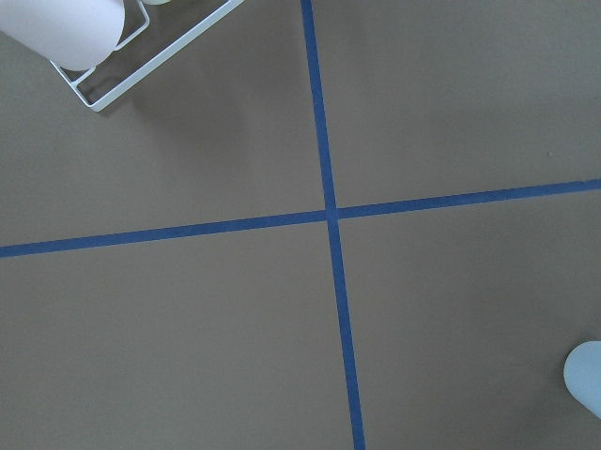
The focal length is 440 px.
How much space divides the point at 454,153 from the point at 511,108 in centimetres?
6.9

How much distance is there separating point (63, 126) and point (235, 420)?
31.3 centimetres

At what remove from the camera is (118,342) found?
395 mm

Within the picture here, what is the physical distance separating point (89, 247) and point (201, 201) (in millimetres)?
110

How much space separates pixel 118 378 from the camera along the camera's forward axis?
39.3 centimetres

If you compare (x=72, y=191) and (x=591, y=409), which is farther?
(x=72, y=191)

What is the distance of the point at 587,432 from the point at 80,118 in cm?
54.5

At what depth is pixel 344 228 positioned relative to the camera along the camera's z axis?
399 mm

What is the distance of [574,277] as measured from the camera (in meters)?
0.397

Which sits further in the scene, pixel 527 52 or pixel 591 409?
pixel 527 52

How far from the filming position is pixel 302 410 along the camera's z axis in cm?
39.2

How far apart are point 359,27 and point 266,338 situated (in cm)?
30.1

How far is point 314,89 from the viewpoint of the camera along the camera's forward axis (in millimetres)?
405

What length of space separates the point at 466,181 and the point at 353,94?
0.430ft

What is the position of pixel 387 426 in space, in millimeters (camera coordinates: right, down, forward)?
(77, 178, 391)

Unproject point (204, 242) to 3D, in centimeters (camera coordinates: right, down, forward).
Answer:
(-8.8, 1.3, 39.9)

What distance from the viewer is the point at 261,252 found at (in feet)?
1.306

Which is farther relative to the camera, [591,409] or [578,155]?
[578,155]

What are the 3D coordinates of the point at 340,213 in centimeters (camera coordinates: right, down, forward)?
(3.6, -1.3, 40.0)

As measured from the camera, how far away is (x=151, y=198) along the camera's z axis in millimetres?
401

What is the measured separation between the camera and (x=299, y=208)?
400 mm
